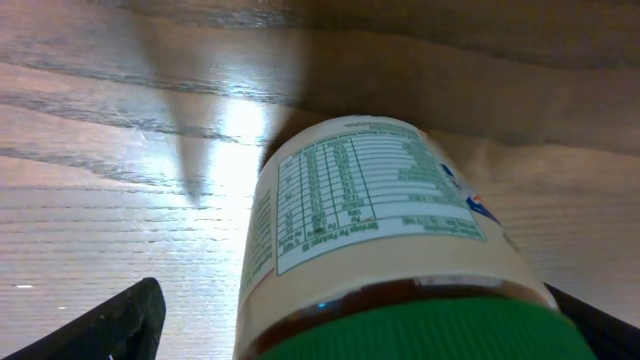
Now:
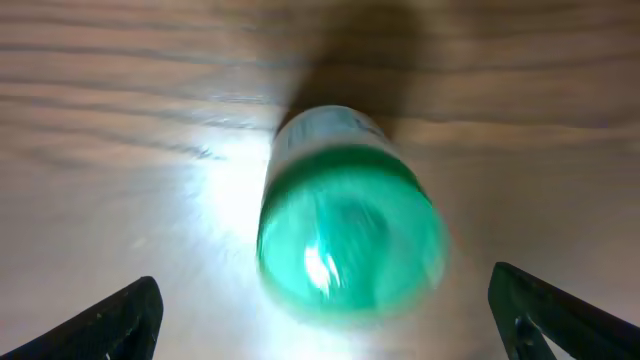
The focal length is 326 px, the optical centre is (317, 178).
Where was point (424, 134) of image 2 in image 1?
[494, 162]
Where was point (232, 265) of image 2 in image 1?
[176, 314]
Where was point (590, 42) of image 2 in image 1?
out of view
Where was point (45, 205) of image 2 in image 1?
out of view
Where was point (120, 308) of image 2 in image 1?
on the gripper
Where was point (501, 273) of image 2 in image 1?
on the gripper
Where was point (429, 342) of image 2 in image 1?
out of view
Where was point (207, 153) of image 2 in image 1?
[118, 171]
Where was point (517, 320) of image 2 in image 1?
on the gripper
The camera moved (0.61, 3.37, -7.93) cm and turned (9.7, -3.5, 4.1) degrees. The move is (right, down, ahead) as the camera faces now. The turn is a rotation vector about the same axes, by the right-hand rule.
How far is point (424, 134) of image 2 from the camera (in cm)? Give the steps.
In image 1: (494, 162)
Lens distortion: small
With the camera's turn undone = (494, 162) rotated by (-9.7, 3.5, -4.1) degrees = (522, 204)
Disparity in x = 522 - 424 = 98 px
Pixels from centre = 522 - 317 = 205 px
Depth = (focal length · move right - pixels from centre · move ahead) / disparity = (326 · 0.61 - 205 · (-7.93)) / 98 = (198.86 - (-1625.65)) / 98 = 1824.51 / 98 = 18.6 cm
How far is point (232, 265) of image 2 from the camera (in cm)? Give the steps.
In image 1: (176, 314)
Lens distortion: small
With the camera's turn undone = (176, 314) rotated by (-9.7, 3.5, -4.1) degrees = (200, 390)
Disparity in y = 390 - 265 = 125 px
Pixels from centre = 390 - 178 = 212 px
Depth = (focal length · move down - pixels from centre · move ahead) / disparity = (326 · 3.37 - 212 · (-7.93)) / 125 = (1098.62 - (-1681.16)) / 125 = 2779.78 / 125 = 22.2 cm
